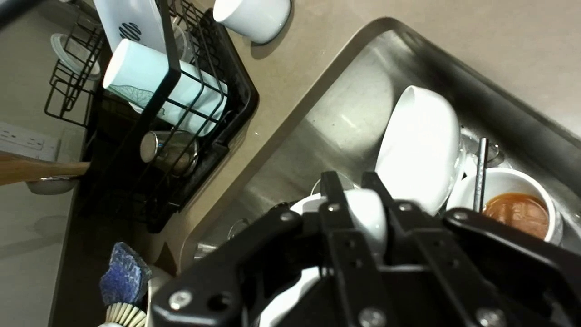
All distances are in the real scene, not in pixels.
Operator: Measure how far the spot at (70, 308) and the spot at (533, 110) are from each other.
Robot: 57.7 cm.
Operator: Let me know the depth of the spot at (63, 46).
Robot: 54.1 cm.
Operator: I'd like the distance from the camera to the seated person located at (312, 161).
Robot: Can't see any seated person.
